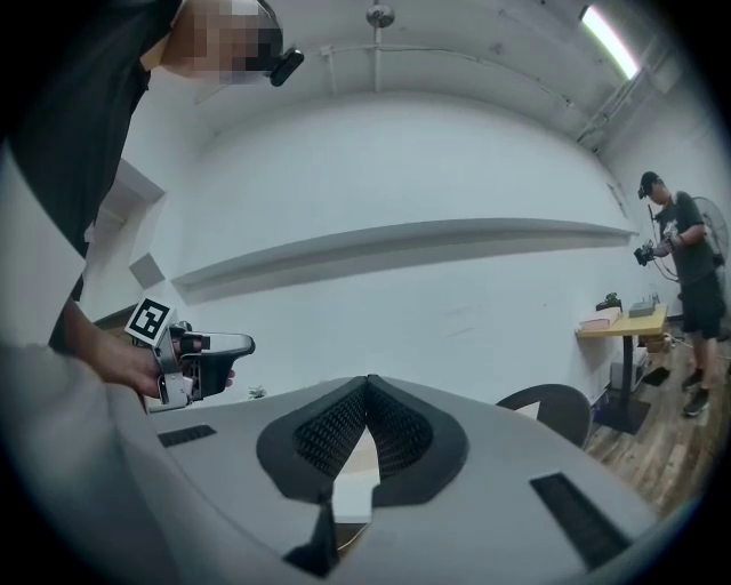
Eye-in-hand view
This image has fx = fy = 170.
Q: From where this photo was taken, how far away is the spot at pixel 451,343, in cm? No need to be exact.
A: 77 centimetres
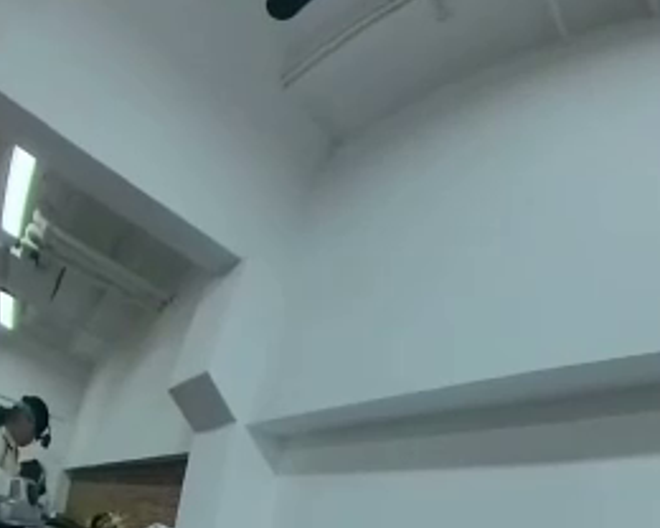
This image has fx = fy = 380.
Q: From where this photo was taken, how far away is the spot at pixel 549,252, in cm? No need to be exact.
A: 81 centimetres
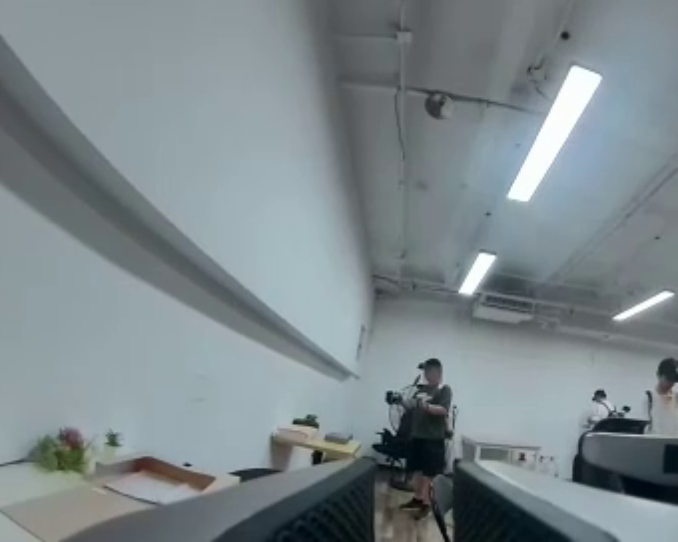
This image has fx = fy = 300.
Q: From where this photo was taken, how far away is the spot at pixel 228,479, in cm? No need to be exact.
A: 73 centimetres
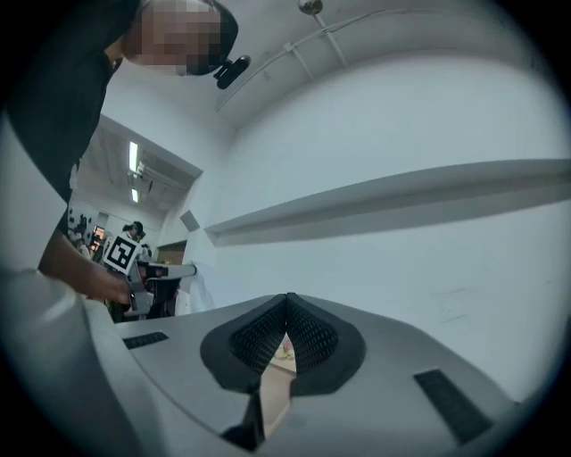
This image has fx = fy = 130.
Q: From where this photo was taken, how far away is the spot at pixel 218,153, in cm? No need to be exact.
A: 149 centimetres
